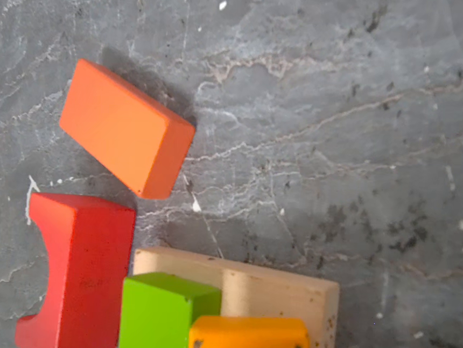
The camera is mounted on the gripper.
Question: Should a person facing the camera turn right to look at the red-orange block at (124, 128)?
Answer: yes

Question: If the image is covered over from the top downward, is the red-orange block at (124, 128) hidden before the green bar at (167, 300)?
Answer: yes

